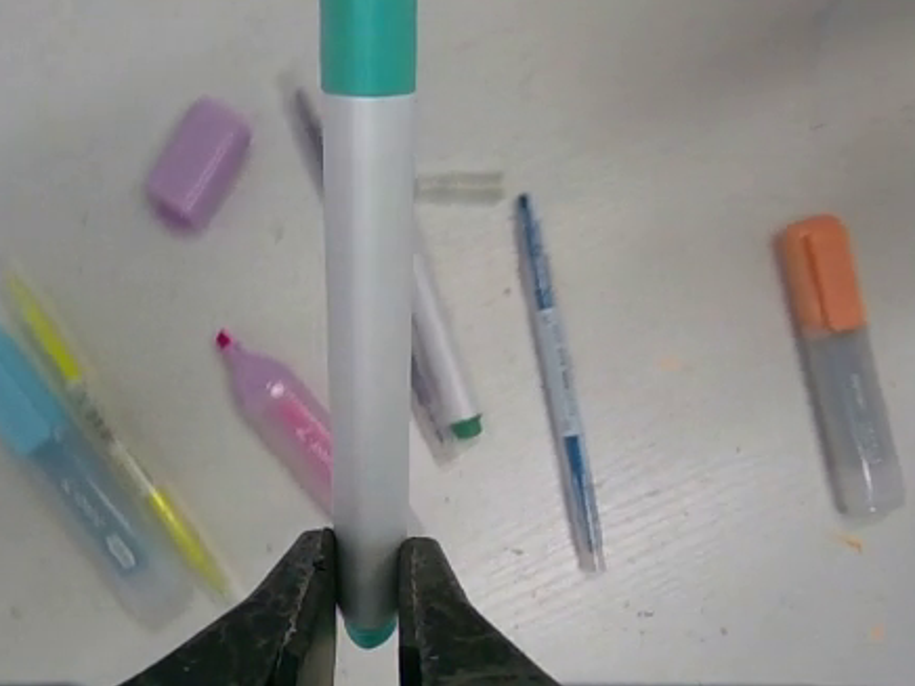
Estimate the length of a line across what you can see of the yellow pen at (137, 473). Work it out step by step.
Real span ≈ 14.1 cm
Edges: (6, 275), (220, 599)
Apparent span = √((220 − 6)² + (599 − 275)²) = 388 px
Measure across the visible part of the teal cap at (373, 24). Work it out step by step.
Real span ≈ 1.2 cm
Edges: (322, 24), (414, 24)
Apparent span = 414 − 322 = 92 px
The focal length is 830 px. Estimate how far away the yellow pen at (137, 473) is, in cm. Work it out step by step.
Depth = focal length × real span / apparent span = 830 × 14.1 / 388 = 30.2 cm
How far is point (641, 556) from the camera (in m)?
0.322
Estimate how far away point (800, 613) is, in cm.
32.9
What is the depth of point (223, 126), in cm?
28.7
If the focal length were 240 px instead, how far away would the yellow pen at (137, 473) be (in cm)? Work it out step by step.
Depth = focal length × real span / apparent span = 240 × 14.1 / 388 = 8.7 cm
